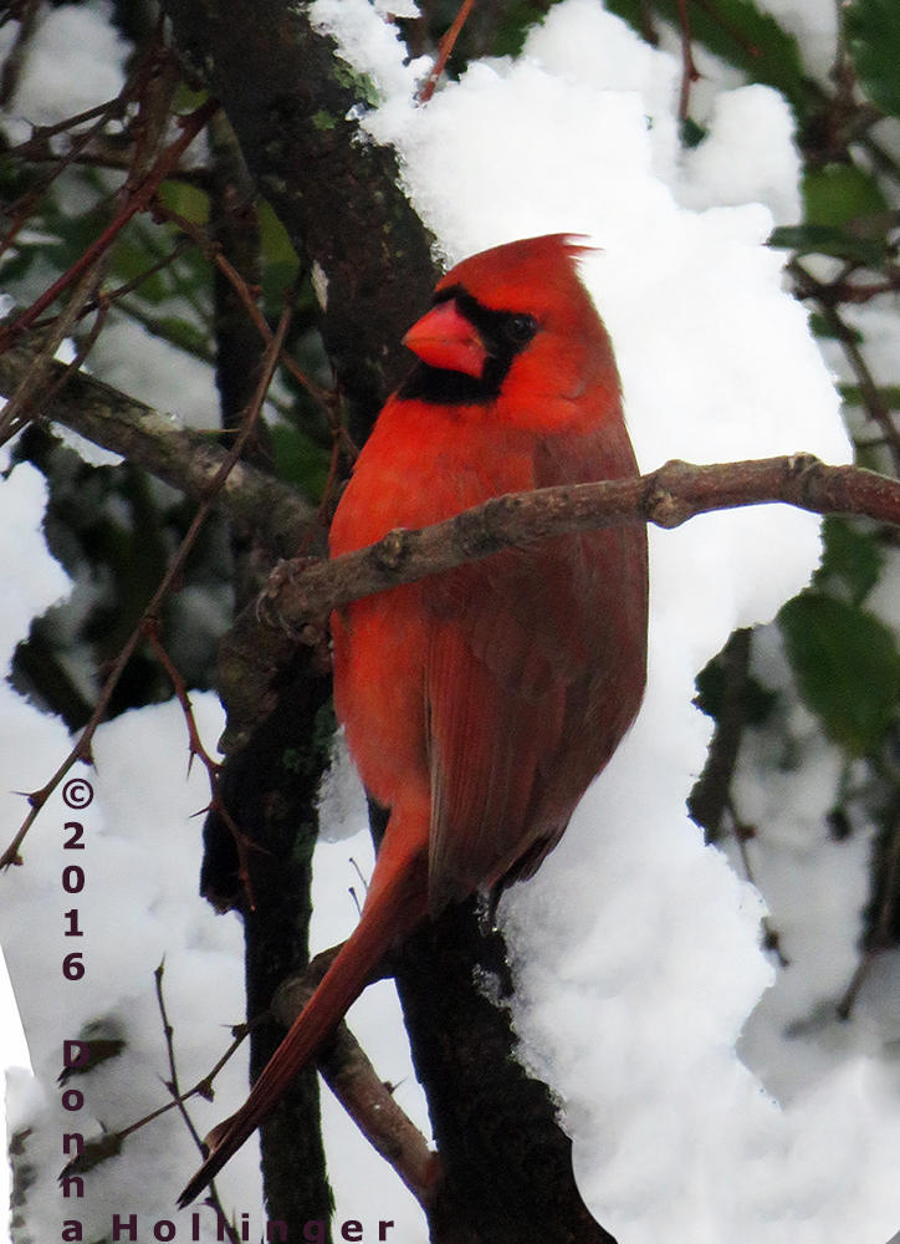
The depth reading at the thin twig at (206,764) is 488 mm.
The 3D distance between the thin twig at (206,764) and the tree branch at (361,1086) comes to 79 mm.
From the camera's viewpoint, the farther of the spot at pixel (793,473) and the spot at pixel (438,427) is the spot at pixel (438,427).
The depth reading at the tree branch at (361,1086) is 507 mm.
